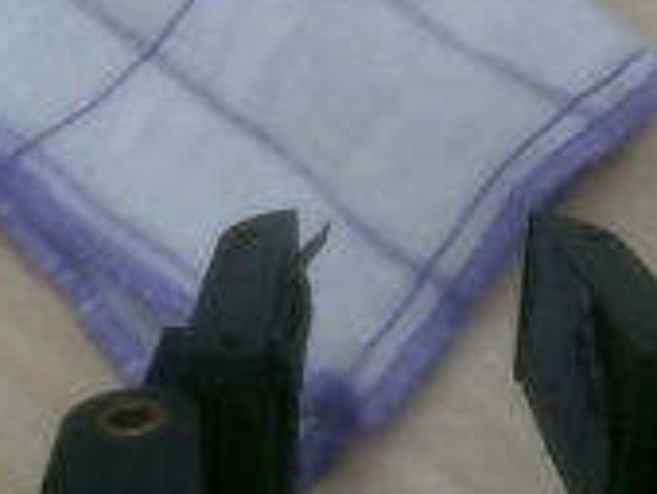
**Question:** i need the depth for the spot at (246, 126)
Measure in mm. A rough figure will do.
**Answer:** 188

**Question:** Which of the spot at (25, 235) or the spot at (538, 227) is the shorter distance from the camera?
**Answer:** spot at (538, 227)

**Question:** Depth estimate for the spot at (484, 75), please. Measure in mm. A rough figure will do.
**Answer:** 195

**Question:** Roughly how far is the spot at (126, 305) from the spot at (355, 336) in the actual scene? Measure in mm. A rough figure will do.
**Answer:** 46

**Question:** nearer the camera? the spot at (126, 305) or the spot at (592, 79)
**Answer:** spot at (126, 305)

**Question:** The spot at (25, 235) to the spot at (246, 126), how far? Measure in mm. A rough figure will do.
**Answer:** 53

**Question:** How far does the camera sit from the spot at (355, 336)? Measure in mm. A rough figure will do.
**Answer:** 164

